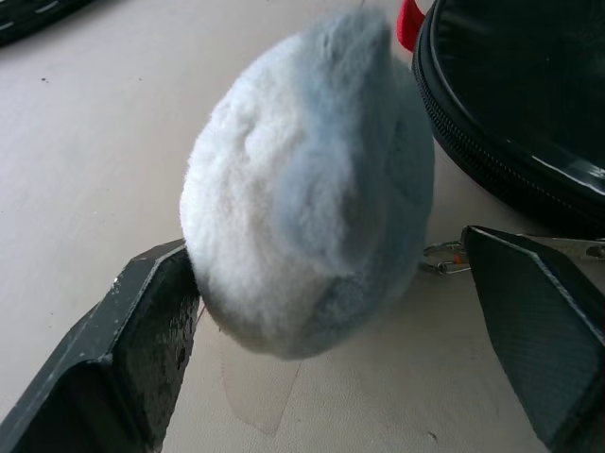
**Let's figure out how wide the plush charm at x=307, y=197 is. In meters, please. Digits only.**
0.051

